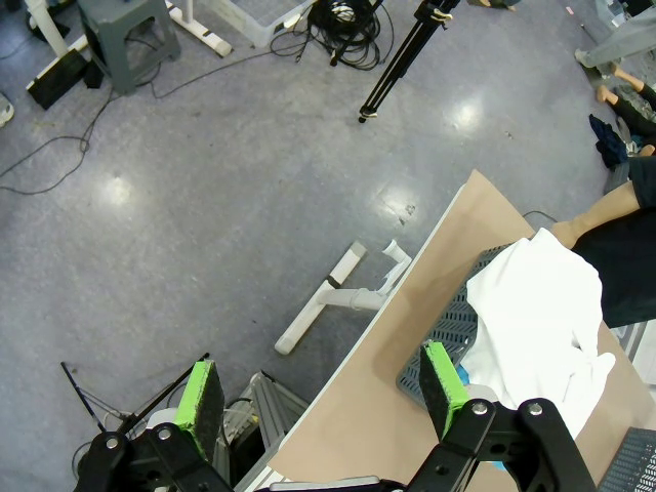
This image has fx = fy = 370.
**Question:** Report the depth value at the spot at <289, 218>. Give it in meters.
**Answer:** 1.41 meters

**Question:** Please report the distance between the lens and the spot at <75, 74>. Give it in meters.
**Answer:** 1.18 meters

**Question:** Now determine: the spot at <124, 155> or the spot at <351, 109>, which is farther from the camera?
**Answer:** the spot at <351, 109>

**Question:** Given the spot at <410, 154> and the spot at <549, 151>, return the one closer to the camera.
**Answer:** the spot at <410, 154>

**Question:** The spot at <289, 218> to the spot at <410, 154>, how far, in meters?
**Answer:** 0.62 meters

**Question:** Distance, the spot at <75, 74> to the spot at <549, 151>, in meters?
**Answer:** 2.46 meters

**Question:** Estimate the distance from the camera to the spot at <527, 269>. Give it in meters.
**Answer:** 0.41 meters

